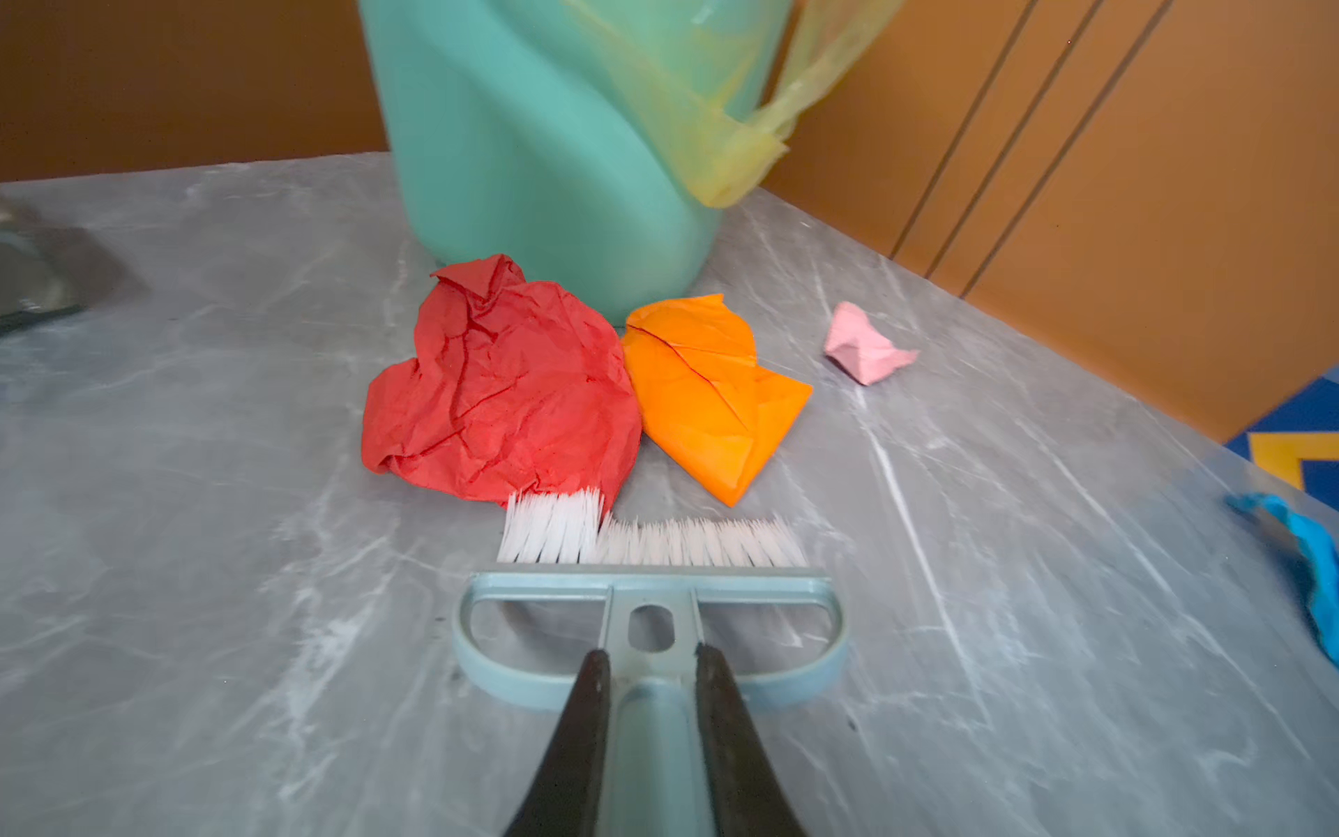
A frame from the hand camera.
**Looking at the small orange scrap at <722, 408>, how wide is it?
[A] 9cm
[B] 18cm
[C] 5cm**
A

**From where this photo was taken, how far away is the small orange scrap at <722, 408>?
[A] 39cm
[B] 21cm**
B

